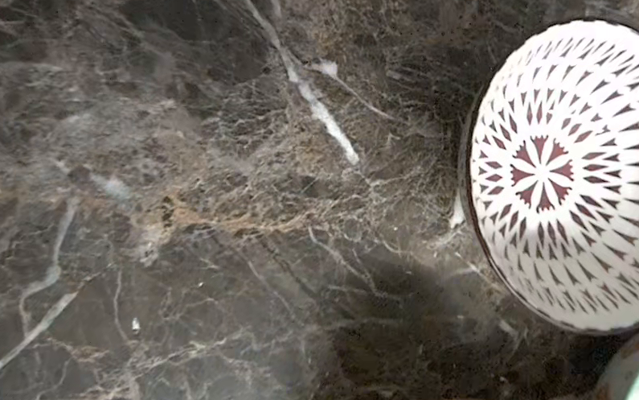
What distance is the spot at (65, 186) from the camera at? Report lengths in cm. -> I'd estimate 23.2 centimeters.
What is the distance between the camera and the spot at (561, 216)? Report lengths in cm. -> It's 22.8 centimeters away.
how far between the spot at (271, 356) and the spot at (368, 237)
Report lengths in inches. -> My estimate is 2.4 inches.
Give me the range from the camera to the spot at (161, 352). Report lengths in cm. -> About 23.9 centimeters.
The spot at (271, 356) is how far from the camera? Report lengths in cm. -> The spot at (271, 356) sits about 24.3 centimeters away.
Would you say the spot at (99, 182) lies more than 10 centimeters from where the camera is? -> Yes.
